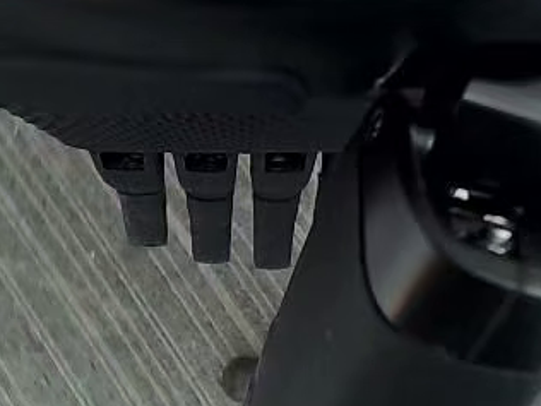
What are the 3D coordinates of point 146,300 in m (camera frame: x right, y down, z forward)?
(-0.139, 0.110, 0.565)

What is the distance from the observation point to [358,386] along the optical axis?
6.4cm

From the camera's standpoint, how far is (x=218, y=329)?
568 mm

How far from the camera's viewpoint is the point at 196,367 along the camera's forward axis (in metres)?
0.558

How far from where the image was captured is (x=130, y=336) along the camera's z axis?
557 mm

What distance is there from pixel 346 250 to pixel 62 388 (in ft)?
1.867

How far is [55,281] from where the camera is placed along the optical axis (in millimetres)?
560

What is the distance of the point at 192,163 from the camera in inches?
4.43

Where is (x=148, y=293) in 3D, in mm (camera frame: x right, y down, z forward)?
(-137, 102, 567)

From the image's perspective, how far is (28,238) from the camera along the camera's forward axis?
567 mm

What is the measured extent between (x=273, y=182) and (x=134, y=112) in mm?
58

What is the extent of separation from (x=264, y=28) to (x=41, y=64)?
0.025 m

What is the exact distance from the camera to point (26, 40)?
5.3 centimetres

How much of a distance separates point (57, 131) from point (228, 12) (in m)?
0.040

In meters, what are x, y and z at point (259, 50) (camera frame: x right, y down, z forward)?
(-0.001, -0.015, 0.054)

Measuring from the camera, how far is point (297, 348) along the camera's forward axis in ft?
0.241
